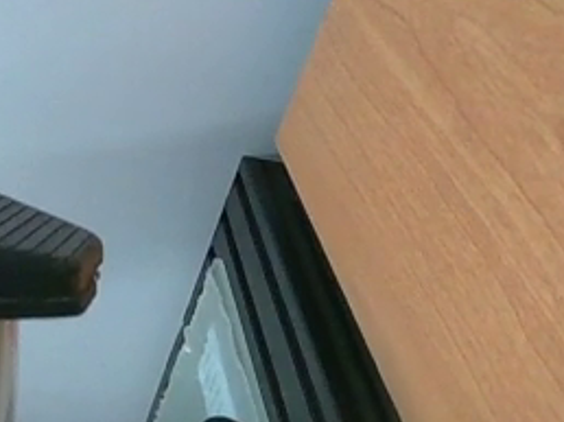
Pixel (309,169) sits 42.8 cm from the camera.
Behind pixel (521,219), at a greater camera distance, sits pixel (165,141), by 23.6 cm.
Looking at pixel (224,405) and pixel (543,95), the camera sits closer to pixel (543,95).
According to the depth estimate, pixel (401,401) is 32.1 cm from the camera.
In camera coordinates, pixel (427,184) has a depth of 32.9 cm.
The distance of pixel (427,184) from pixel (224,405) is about 22.3 cm.
